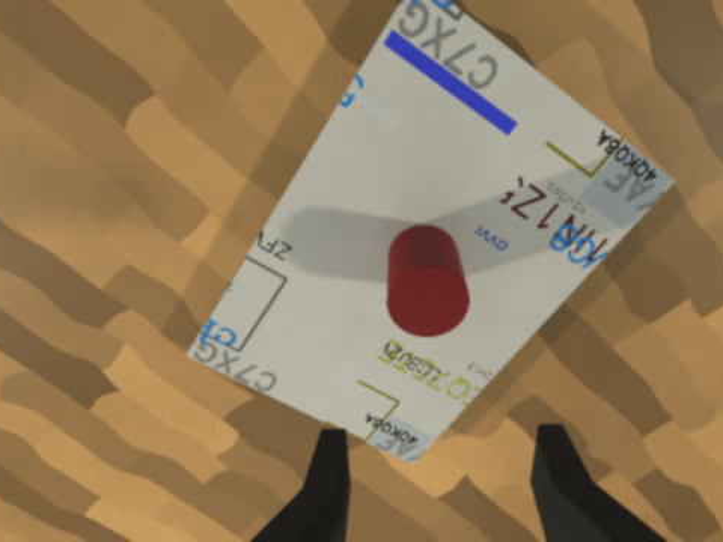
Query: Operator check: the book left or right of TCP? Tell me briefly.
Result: Right, as far as I can tell.
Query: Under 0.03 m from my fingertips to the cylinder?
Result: No
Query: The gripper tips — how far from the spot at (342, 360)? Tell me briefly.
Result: roughly 0.128 m
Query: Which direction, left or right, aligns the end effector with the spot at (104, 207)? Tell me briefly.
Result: Hmm, left.
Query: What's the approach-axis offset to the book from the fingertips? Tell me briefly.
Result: Roughly 0.112 m ahead of the tips.
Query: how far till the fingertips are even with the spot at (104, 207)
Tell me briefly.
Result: Looks like 0.127 m.
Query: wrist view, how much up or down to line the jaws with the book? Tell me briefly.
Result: Offset is 0.041 m up.
